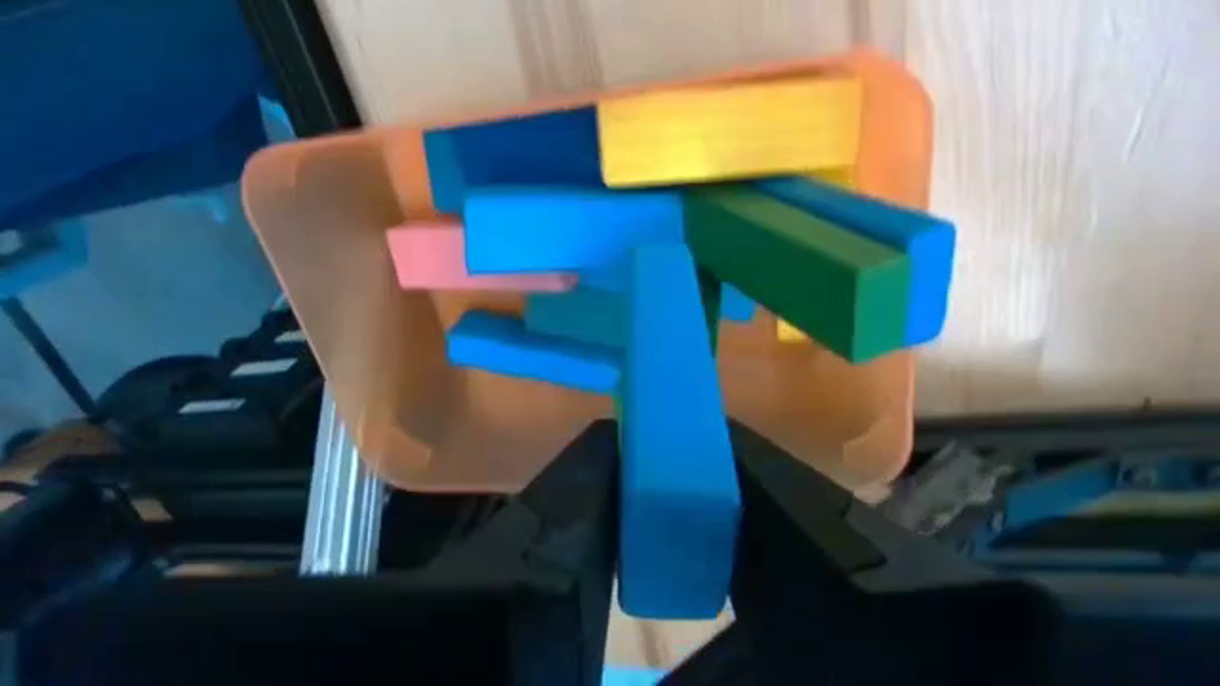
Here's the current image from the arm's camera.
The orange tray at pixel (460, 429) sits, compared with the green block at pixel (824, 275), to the left in the photo.
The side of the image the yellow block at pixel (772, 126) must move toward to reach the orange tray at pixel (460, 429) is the left.
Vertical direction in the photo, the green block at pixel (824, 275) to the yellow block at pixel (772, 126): up.
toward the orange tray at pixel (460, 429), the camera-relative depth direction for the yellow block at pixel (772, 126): farther
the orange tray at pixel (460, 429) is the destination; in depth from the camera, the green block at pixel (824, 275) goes farther
